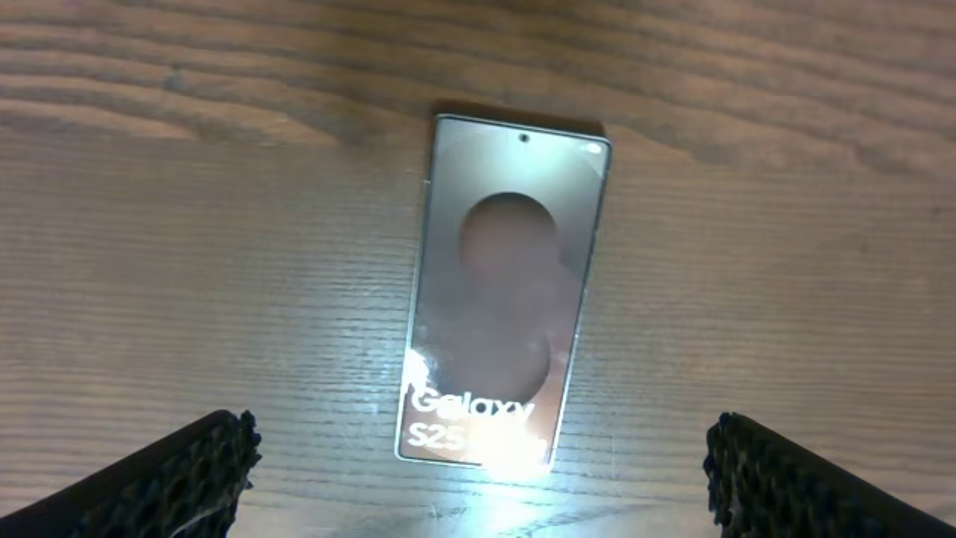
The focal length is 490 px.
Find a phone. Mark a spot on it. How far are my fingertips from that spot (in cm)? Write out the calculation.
Where the fingertips would meet: pixel (477, 441), depth ≈ 9.5 cm
Phone: pixel (519, 174), depth ≈ 20.8 cm
Forward = object depth - fingertip depth = 20.8 - 9.5 = 11.3 cm
Right of the fingertips ≈ 1.7 cm
Down from the fingertips ≈ -7.4 cm
Distance = sqrt(forward^2 + right^2 + down^2) = sqrt(11.3^2 + 1.7^2 + (-7.4)^2) = 13.6 cm
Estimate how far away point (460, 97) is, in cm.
20.8
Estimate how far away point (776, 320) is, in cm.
24.1
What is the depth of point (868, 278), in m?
0.240
